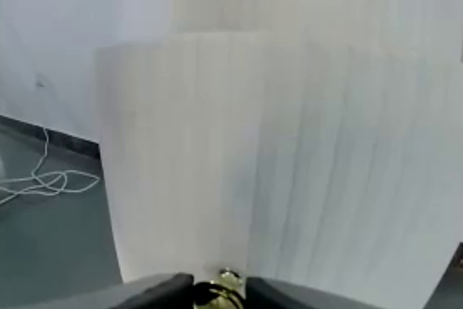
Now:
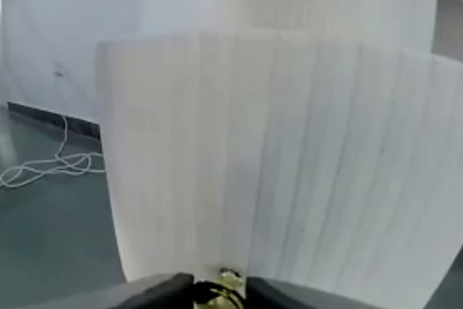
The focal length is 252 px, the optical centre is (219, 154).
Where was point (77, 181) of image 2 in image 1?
[53, 200]
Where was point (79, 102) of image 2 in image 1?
[59, 114]
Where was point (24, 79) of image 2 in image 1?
[8, 90]
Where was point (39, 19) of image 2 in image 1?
[21, 28]
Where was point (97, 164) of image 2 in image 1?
[74, 182]
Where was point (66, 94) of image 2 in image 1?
[47, 106]
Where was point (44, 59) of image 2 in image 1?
[26, 69]
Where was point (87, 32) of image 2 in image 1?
[66, 40]
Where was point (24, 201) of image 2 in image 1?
out of view
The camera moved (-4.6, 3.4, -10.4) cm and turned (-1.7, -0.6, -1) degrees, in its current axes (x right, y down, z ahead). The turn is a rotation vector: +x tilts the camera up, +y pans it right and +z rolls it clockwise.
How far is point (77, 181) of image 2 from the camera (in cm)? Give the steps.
Match in image 1: (53, 200)
Lens distortion: too large to triangulate
Estimated depth ~ 95.5 cm
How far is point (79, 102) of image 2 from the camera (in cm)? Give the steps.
Match in image 1: (59, 114)
Lens distortion: too large to triangulate
Estimated depth ~ 144.3 cm
